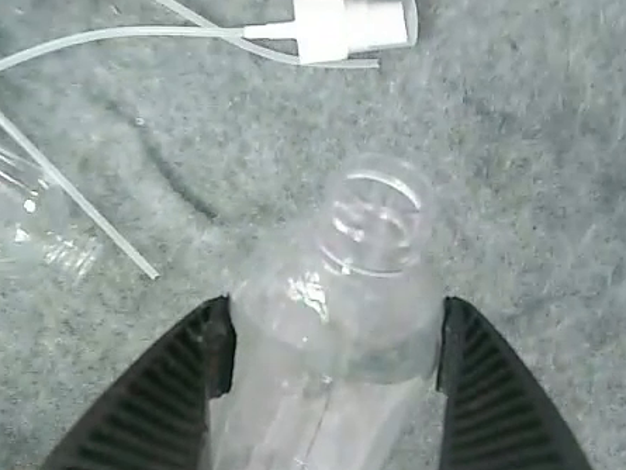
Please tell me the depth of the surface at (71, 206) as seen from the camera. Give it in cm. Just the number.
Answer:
25.2
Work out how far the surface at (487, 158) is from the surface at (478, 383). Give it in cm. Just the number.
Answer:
15.6
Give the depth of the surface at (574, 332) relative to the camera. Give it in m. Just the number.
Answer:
0.271
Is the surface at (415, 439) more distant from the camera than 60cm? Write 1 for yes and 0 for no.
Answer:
0
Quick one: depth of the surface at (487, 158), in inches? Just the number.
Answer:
9.8
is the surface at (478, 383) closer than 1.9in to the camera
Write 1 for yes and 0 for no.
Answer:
0
